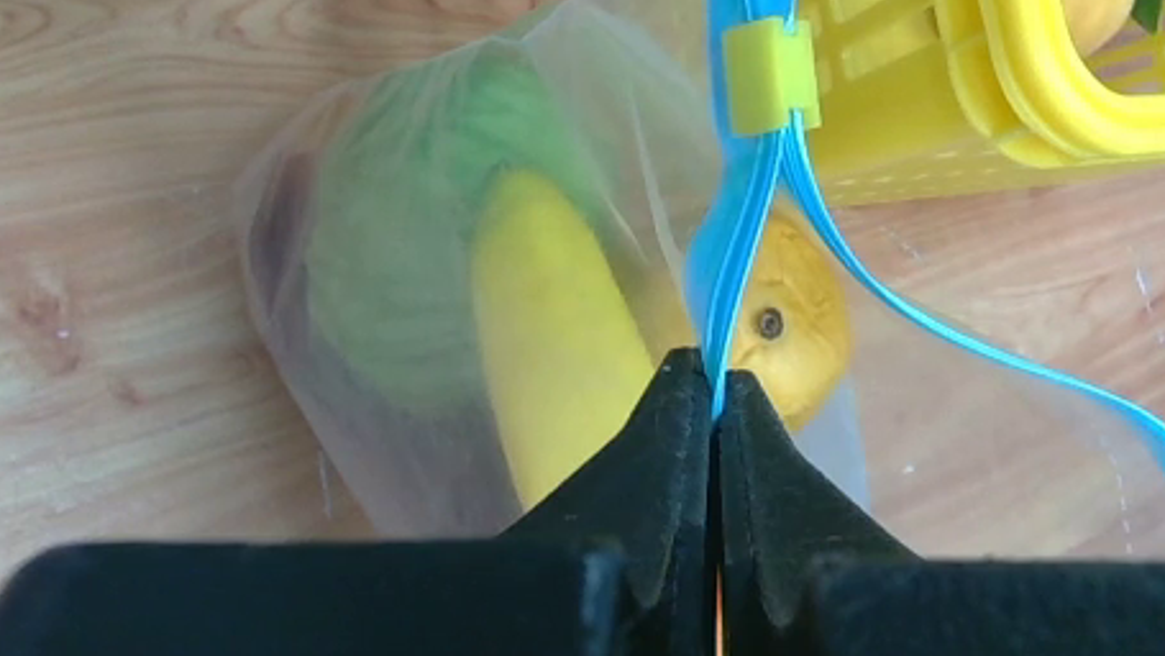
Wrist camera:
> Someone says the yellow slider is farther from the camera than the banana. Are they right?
no
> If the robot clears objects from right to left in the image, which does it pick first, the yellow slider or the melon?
the yellow slider
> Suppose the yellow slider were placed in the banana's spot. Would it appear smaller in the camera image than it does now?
yes
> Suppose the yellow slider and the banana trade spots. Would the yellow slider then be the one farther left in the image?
yes
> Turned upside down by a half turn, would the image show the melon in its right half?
yes
